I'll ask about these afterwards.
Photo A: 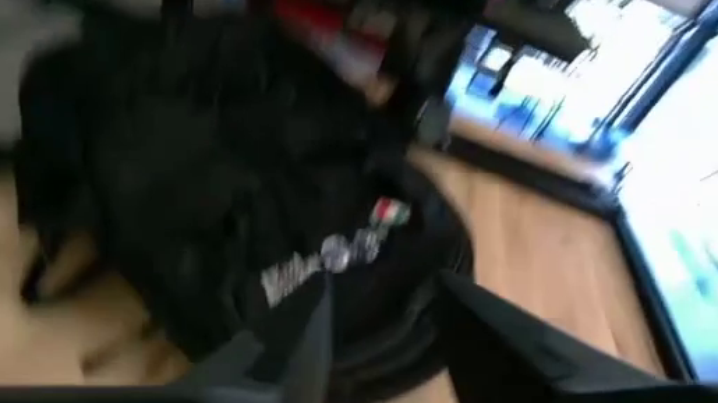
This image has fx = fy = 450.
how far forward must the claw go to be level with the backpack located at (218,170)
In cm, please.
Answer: 25.4
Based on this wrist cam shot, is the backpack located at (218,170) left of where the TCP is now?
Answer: yes
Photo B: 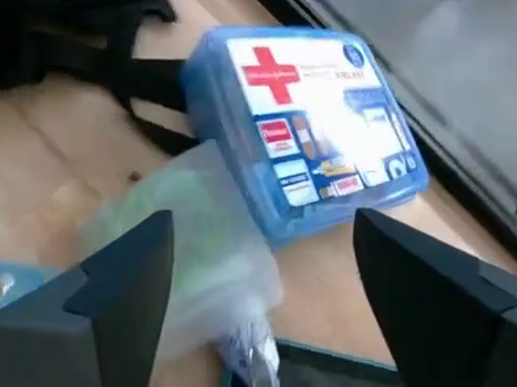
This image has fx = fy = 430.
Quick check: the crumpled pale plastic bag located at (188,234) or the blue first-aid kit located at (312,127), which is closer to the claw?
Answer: crumpled pale plastic bag
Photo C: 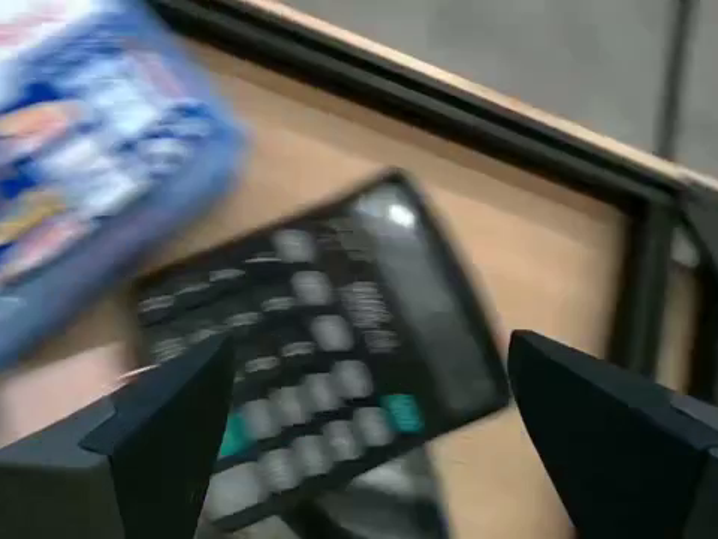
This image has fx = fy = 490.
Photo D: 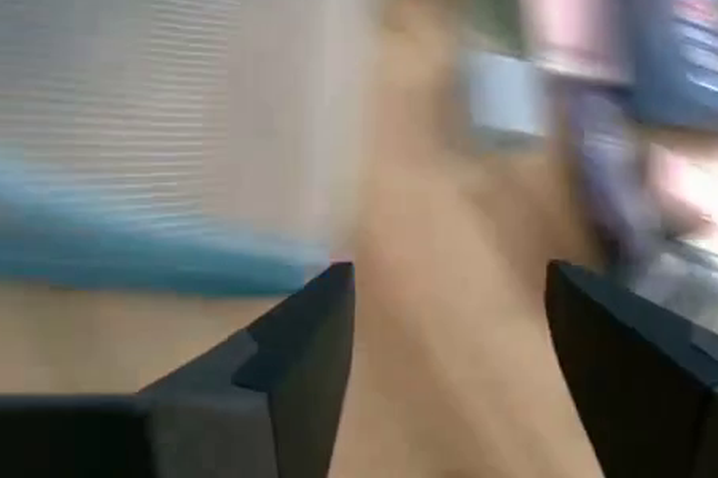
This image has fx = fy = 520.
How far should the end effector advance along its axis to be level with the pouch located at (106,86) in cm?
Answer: 11.1
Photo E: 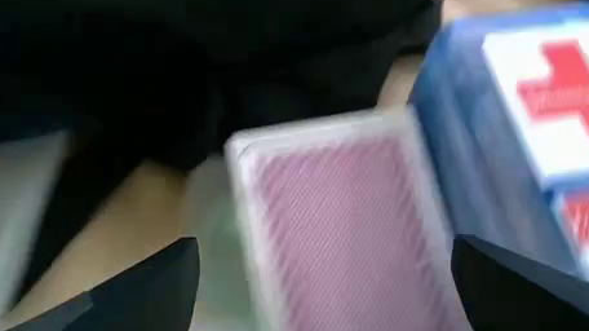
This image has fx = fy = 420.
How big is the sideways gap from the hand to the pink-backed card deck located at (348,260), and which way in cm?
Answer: 0.7 right
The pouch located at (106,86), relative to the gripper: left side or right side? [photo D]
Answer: left
